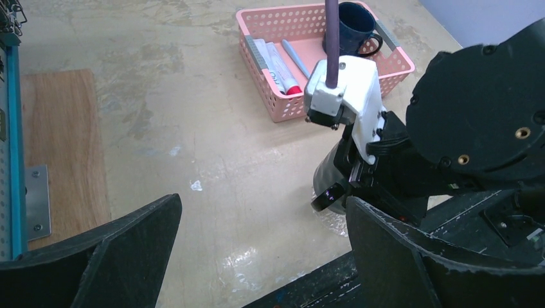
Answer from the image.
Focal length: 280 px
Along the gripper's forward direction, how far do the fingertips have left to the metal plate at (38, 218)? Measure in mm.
89 millimeters
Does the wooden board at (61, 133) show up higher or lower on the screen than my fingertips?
higher
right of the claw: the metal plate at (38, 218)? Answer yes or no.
no
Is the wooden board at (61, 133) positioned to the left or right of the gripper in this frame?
left
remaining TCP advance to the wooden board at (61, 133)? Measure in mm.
212 millimeters
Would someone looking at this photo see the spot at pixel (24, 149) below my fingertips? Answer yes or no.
no
